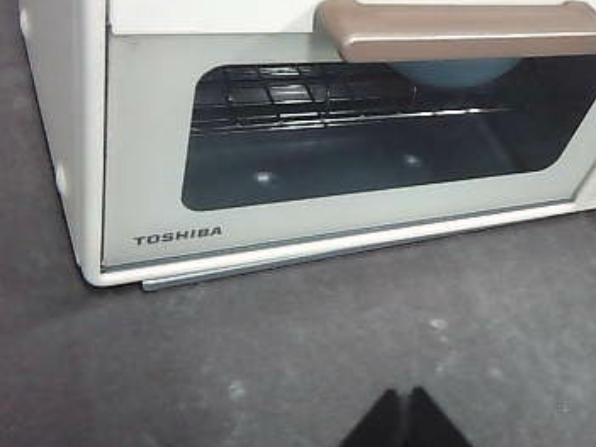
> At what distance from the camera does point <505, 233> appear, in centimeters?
50.6cm
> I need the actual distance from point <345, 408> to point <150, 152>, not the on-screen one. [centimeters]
16.6cm
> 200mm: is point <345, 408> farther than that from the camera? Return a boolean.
true
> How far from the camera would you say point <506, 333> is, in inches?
17.7in
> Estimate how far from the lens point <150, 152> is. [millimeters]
330mm
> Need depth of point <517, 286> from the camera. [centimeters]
47.7cm
